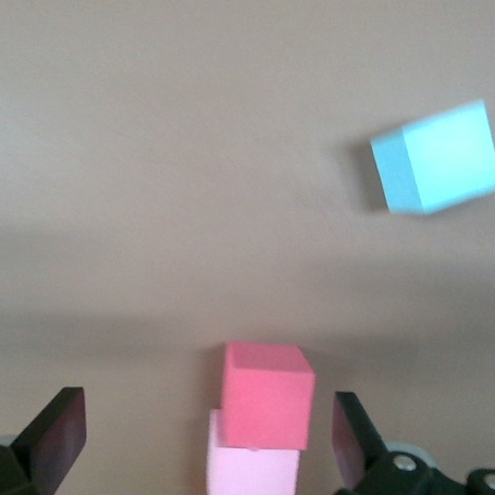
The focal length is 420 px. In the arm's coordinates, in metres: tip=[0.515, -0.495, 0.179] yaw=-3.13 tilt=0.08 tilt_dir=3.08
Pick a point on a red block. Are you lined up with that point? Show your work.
Red block: pixel (264, 395)
Going straight down, the gripper lands at: (205, 308)
Gap right in the picture ≈ 0.038 m
Gap up in the picture ≈ -0.045 m
Picture right, in the arm's axes = (cos(yaw), sin(yaw)) = (cos(-3.13), sin(-3.13)) = (-1.000, -0.012)
Picture up, in the arm's axes = (-sin(yaw), cos(yaw)) = (0.012, -1.000)
Move = gap right × picture right + gap up × picture up = 0.038 × (-1.000, -0.012) + (-0.045) × (0.012, -1.000) = (-0.039, 0.045) m
Target = tip + move = (0.515, -0.495) + (-0.039, 0.045) = (0.476, -0.450) m
Distance to move = √((-0.039)² + 0.045²) = 0.060 m
Lined up (within 0.02 m)? 0.060 ≥ 0.02, so no
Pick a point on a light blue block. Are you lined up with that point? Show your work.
Light blue block: pixel (436, 159)
Going straight down, the gripper lands at: (205, 308)
Gap right in the picture ≈ 0.160 m
Gap up in the picture ≈ 0.110 m
Picture right, in the arm's axes = (cos(yaw), sin(yaw)) = (cos(-3.13), sin(-3.13)) = (-1.000, -0.012)
Picture up, in the arm's axes = (-sin(yaw), cos(yaw)) = (0.012, -1.000)
Move = gap right × picture right + gap up × picture up = 0.160 × (-1.000, -0.012) + 0.110 × (0.012, -1.000) = (-0.159, -0.112) m
Target = tip + move = (0.515, -0.495) + (-0.159, -0.112) = (0.356, -0.607) m
Distance to move = √((-0.159)² + (-0.112)²) = 0.194 m
Lined up (within 0.02 m)? 0.194 ≥ 0.02, so no
